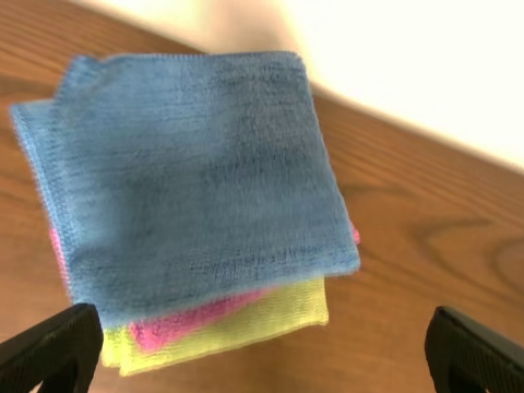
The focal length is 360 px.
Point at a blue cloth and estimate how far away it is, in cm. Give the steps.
Pixel: (171, 142)
Opposite edges: (45, 203), (321, 140)
Size in pixels = sqrt((321 - 45)^2 + (203 - 140)^2) = 283 px
Real size: about 15.2 cm
Distance = focal length * real size / size in pixels = 360 * 15.2 / 283 = 19.3 cm
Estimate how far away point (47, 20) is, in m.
0.268
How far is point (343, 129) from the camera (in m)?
0.337
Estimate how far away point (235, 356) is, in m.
0.264
